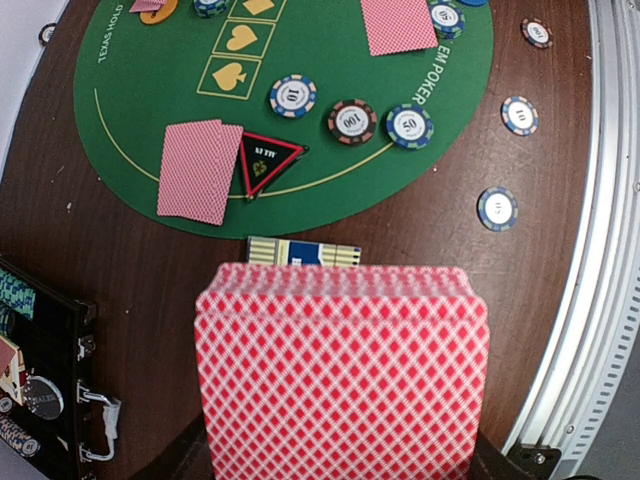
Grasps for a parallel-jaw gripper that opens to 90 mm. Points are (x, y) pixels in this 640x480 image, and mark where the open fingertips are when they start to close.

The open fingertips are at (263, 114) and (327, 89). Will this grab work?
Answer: Yes

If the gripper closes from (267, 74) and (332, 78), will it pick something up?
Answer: No

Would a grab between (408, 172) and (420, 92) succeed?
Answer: Yes

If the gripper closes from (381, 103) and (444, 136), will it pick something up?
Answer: Yes

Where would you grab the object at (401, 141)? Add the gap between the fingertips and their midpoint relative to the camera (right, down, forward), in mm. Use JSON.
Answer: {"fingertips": [[398, 166], [414, 93]], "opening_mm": 70, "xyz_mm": [67, -104, 272]}

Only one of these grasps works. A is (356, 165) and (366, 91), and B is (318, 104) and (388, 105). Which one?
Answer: A

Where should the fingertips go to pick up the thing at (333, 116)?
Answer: [[317, 125], [388, 127]]

